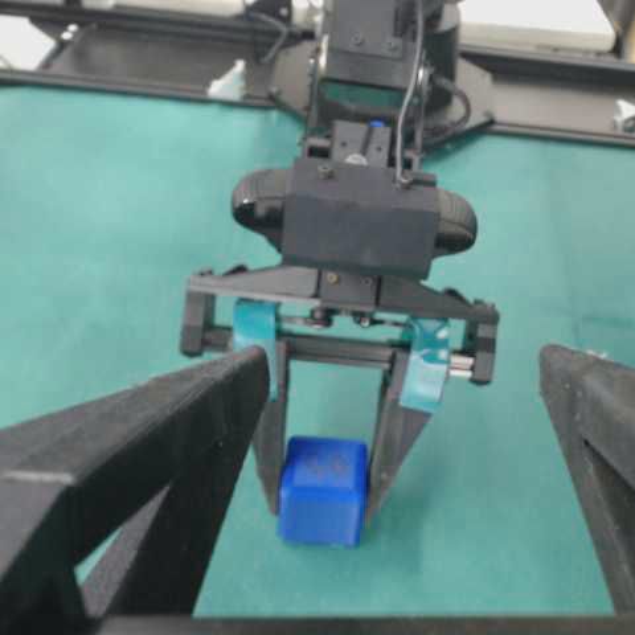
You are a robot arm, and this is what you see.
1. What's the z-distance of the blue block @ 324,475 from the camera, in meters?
0.390
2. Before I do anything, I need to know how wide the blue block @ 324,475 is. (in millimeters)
38
